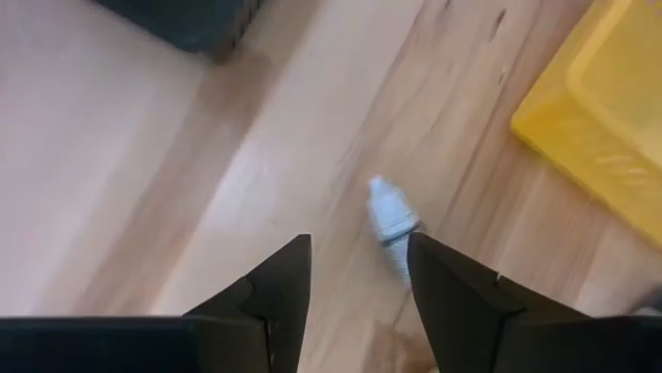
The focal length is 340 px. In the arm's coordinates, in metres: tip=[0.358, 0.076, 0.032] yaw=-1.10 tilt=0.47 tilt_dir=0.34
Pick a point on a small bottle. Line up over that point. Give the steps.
Small bottle: pixel (396, 222)
Where the gripper would land: (350, 243)
Gap right in the image ≈ 0.020 m
Gap up in the image ≈ 0.010 m
Image right, in the arm's axes = (cos(yaw), sin(yaw)) = (cos(-1.10), sin(-1.10)) = (0.454, -0.891)
Image up, in the arm's axes = (-sin(yaw), cos(yaw)) = (0.891, 0.454)
Move = gap right × image right + gap up × image up = 0.020 × (0.454, -0.891) + 0.010 × (0.891, 0.454) = (0.018, -0.013) m
Goal = tip + move = (0.358, 0.076) + (0.018, -0.013) = (0.376, 0.063) m
Distance to move = √(0.018² + (-0.013)²) = 0.022 m
Already lined up (within 0.02 m)? 0.022 ≥ 0.02, so no
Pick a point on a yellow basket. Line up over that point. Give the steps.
Yellow basket: pixel (587, 118)
Where the gripper would land: (350, 243)
Gap right in the image ≈ 0.076 m
Gap up in the image ≈ 0.043 m
Image right, in the arm's axes = (cos(yaw), sin(yaw)) = (cos(-1.10), sin(-1.10)) = (0.454, -0.891)
Image up, in the arm's axes = (-sin(yaw), cos(yaw)) = (0.891, 0.454)
Move = gap right × image right + gap up × image up = 0.076 × (0.454, -0.891) + 0.043 × (0.891, 0.454) = (0.073, -0.048) m
Goal = tip + move = (0.358, 0.076) + (0.073, -0.048) = (0.431, 0.028) m
Distance to move = √(0.073² + (-0.048)²) = 0.087 m
Already lined up (within 0.02 m)? 0.087 ≥ 0.02, so no
